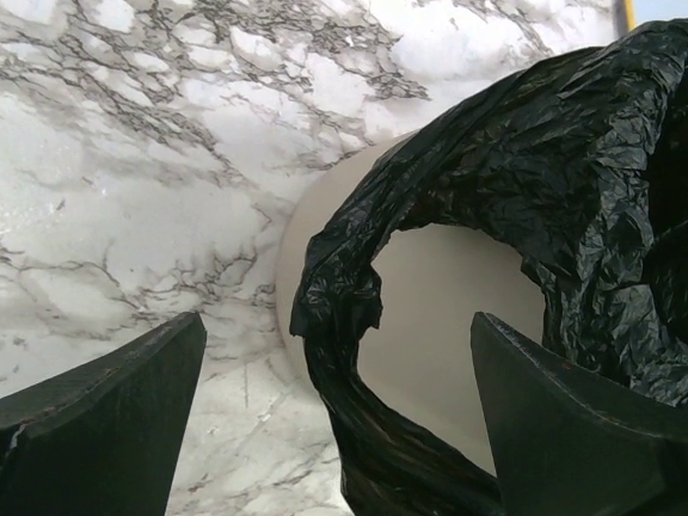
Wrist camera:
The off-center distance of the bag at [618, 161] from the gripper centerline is 8 centimeters right.
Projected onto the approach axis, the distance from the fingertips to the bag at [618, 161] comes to 3 centimeters.
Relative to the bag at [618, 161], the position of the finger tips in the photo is lower.
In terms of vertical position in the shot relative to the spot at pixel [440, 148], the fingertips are further down.
